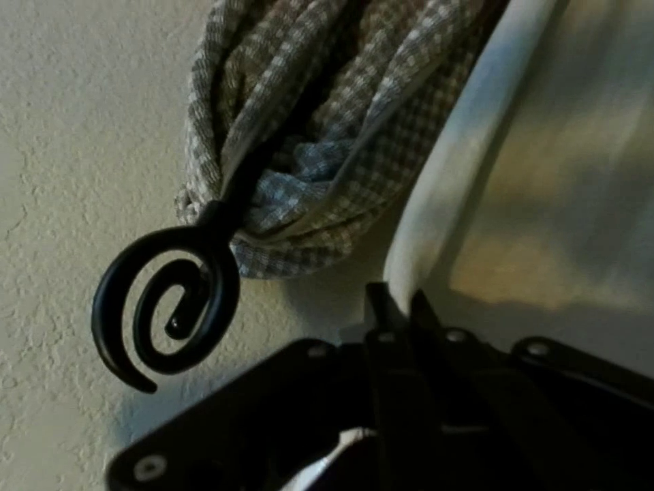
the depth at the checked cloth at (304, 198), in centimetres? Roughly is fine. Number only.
22
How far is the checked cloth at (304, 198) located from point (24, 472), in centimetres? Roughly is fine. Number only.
20
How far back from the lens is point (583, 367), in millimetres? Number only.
115
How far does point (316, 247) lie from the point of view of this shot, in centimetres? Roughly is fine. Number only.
24
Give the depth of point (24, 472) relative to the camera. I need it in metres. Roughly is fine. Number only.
0.25
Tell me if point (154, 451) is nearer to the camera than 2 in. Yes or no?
no
